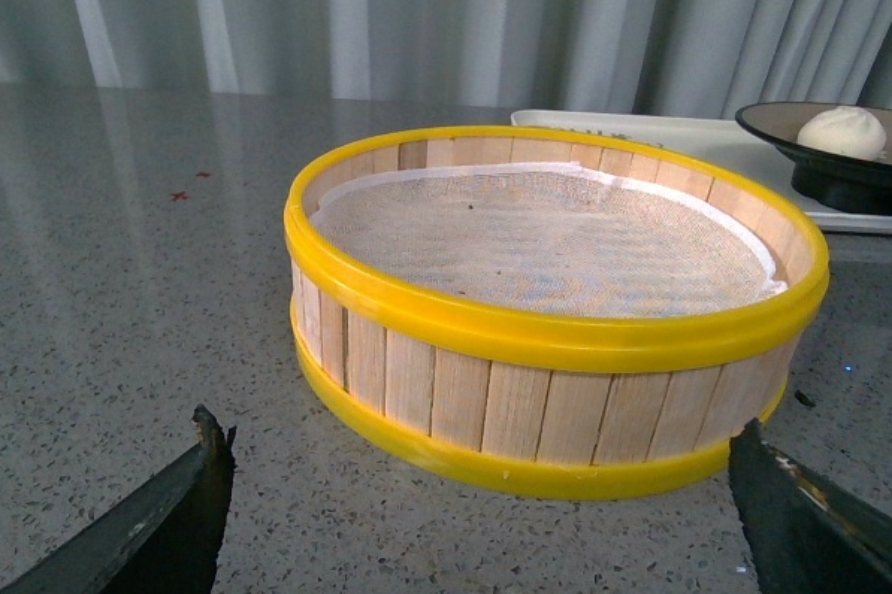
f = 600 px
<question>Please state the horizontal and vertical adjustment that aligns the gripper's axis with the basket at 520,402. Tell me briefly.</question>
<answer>It's 2.1 cm to the right and 3.9 cm down.</answer>
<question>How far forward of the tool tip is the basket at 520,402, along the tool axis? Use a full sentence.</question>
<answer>The approach-axis offset between the TCP and the basket at 520,402 is 6.7 cm.</answer>
